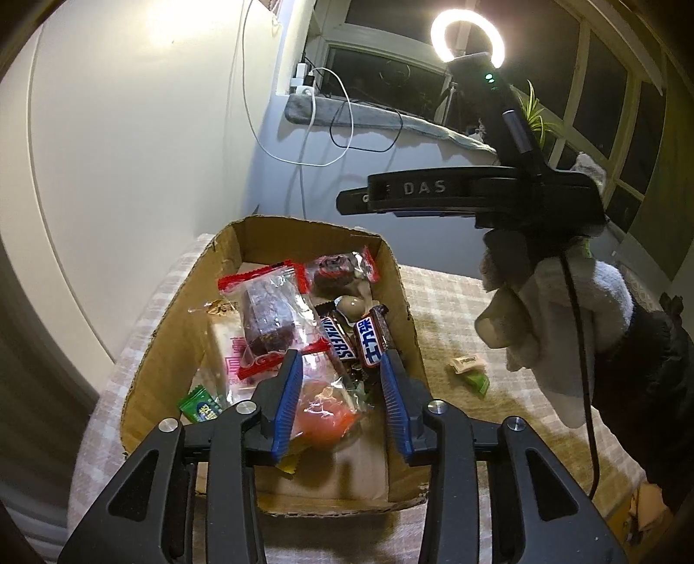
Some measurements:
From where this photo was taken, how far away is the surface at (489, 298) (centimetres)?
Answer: Around 35.8 centimetres
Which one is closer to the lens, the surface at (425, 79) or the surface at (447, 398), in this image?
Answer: The surface at (447, 398)
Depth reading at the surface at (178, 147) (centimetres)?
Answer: Around 24.1 centimetres
